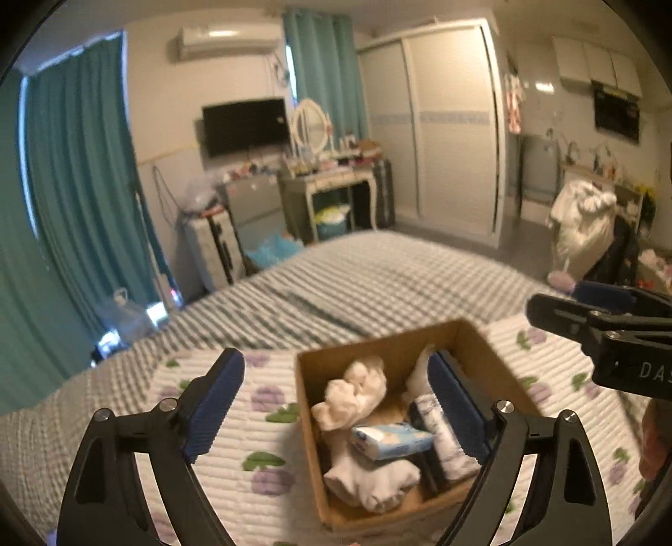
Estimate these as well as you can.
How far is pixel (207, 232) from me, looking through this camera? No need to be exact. 58 inches
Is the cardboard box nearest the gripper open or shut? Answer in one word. Open
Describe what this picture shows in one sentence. A black gripper with blue pads is held over an open cardboard box containing bundled cloth items and a light blue packet, on a bed in a room with teal curtains, a wall-mounted screen and a white wardrobe.
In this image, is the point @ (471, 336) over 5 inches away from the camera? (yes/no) Yes
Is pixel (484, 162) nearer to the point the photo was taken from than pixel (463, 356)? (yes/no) No
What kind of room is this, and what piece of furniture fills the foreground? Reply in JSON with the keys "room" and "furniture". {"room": "bedroom", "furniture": "bed"}
